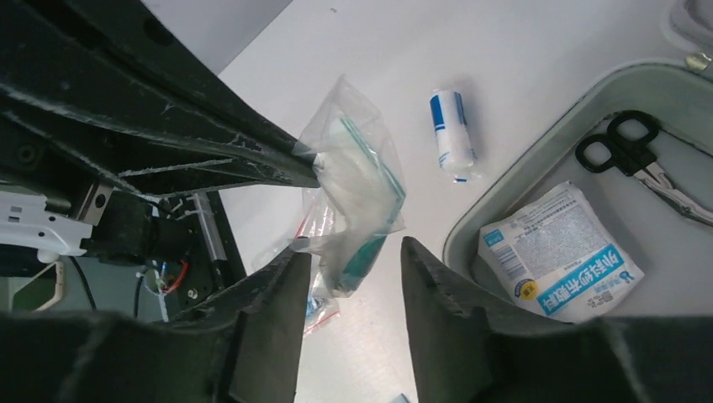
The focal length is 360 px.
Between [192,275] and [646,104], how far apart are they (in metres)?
0.56

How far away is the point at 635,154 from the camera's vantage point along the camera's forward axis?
0.30m

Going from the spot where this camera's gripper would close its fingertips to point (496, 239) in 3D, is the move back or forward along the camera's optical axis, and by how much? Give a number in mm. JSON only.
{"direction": "forward", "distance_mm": 162}

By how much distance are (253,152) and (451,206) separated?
277mm

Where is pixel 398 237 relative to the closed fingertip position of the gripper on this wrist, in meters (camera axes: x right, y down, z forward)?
(0.044, 0.021, 0.245)

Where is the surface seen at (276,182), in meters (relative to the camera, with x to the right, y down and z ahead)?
(-0.037, -0.009, 0.162)

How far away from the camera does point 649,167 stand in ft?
0.97

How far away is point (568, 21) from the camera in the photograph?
36.3 cm

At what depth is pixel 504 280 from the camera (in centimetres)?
30.8

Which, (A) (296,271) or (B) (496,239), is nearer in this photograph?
(A) (296,271)

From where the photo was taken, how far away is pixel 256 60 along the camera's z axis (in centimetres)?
58.1

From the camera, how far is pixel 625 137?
308 mm

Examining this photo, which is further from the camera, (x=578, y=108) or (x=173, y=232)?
(x=173, y=232)

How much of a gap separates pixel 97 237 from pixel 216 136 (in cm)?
38.1

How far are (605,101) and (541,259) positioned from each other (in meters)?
0.14

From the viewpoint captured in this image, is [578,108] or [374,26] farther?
[374,26]

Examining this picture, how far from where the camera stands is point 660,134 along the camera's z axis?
0.30m

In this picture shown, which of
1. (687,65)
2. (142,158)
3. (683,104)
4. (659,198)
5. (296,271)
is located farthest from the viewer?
(659,198)

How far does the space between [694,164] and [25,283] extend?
1064 millimetres

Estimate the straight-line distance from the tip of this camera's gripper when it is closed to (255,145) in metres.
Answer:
0.06

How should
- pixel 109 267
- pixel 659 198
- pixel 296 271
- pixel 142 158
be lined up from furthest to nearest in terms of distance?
pixel 109 267
pixel 659 198
pixel 142 158
pixel 296 271

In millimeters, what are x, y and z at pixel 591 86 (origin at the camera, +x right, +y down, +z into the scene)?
(172, -86, 265)

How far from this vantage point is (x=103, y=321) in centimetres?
3.3

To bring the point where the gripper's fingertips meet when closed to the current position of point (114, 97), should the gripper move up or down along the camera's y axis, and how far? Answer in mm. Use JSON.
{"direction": "up", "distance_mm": 47}

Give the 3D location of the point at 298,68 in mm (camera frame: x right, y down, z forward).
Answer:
(-91, -196, 530)

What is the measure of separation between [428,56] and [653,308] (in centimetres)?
33.2

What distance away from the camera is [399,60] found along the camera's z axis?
0.45m
